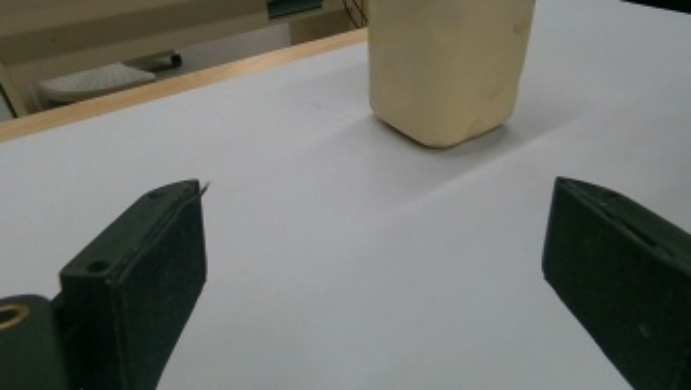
Depth comparison between point (90, 61) and point (289, 19): which is farther?
Answer:
Point (289, 19).
is point (61, 121) behind point (609, 117) depth-wise
Answer:
Yes.
distance from camera to point (200, 98)?
Answer:
Around 37.7cm.
Point (613, 166) and point (665, 48): which of them is farther from the lens?
Answer:
Point (665, 48).
